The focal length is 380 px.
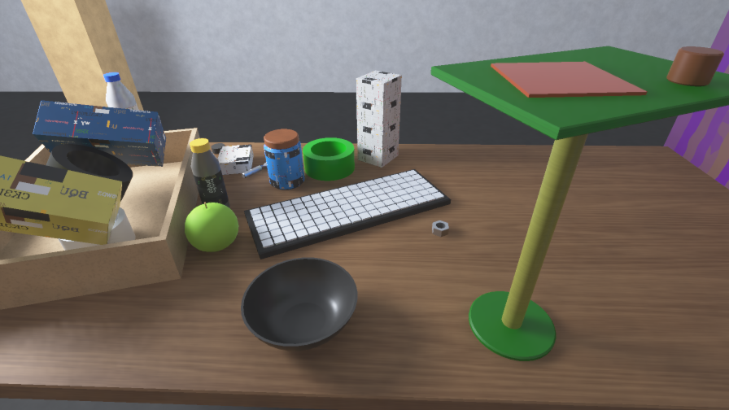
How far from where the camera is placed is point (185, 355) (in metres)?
0.456

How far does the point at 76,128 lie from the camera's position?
63.2 cm

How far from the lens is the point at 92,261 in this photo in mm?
511

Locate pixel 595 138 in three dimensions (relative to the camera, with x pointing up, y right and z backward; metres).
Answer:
(0.441, 1.535, -2.525)

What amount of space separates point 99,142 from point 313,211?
1.251 feet

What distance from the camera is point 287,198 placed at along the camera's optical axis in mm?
741

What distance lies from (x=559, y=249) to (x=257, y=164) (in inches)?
24.70

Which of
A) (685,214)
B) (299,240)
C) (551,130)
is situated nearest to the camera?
(551,130)

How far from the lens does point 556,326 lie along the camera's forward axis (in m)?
0.487

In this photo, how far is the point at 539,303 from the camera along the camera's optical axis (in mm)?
519

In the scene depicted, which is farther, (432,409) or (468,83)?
(432,409)

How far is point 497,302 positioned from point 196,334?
39.5 cm

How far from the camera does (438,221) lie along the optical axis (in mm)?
651

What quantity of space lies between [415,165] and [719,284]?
537 millimetres

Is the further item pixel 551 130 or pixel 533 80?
pixel 533 80

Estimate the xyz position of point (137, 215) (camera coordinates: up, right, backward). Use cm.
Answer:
(-2.0, -41.4, -69.0)

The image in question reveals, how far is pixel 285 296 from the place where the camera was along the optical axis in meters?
0.519
